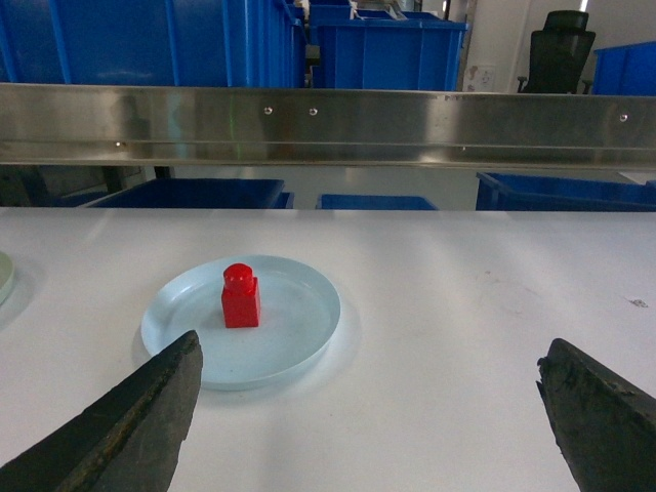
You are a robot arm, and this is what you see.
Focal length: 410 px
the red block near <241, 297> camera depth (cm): 36.8
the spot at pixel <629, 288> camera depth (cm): 46.8
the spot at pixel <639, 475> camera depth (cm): 7.1
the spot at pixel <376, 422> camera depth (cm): 31.0
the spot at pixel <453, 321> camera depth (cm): 41.1
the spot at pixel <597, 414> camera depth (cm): 8.0
